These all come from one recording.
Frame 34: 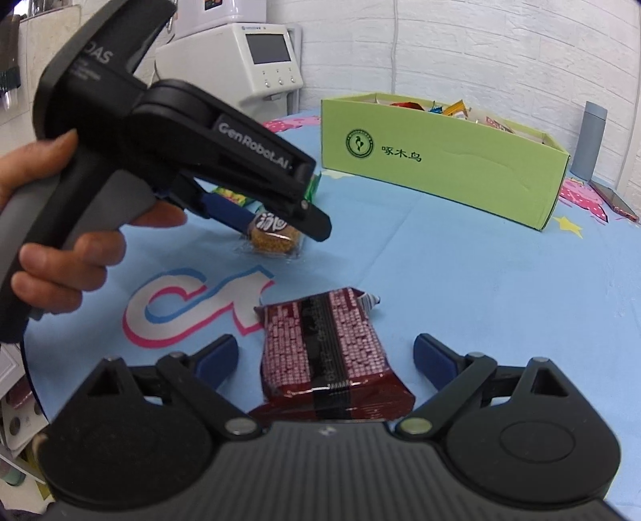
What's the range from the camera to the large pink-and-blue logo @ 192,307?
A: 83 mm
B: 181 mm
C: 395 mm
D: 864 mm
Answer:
B
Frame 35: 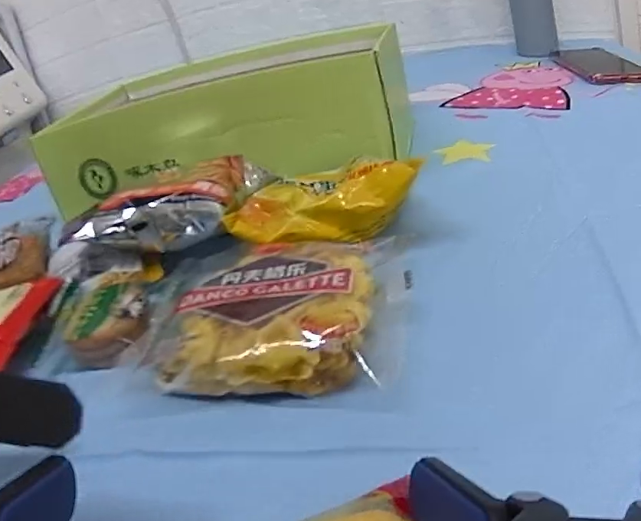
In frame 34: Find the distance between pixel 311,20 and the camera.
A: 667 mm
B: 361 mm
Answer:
A
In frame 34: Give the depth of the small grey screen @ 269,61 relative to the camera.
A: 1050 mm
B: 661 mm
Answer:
B
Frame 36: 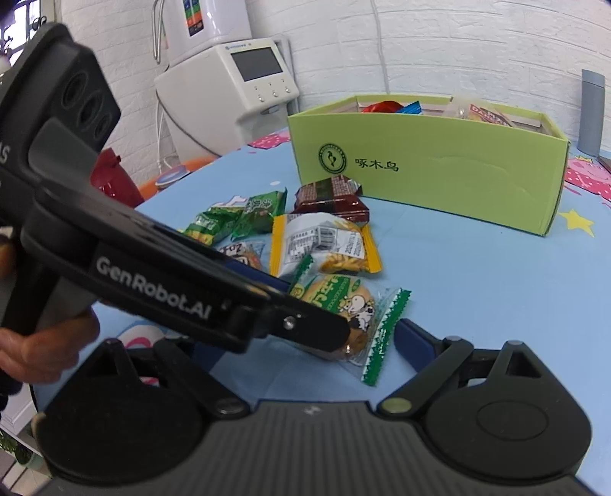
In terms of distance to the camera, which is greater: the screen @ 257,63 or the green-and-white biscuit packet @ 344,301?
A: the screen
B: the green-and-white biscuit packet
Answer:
A
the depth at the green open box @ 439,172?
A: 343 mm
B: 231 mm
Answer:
B
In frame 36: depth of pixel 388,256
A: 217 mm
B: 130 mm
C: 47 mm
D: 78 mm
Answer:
A
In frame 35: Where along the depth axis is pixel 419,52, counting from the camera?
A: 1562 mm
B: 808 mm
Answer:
B
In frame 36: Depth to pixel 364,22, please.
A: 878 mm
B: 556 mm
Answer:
B
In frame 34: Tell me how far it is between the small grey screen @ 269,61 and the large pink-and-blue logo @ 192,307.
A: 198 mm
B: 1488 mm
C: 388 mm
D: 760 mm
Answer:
D
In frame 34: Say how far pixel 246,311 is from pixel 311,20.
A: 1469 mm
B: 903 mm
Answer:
B
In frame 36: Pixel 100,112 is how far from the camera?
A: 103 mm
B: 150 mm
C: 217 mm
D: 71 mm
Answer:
A
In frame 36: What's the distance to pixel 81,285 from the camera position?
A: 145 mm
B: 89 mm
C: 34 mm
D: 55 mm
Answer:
D
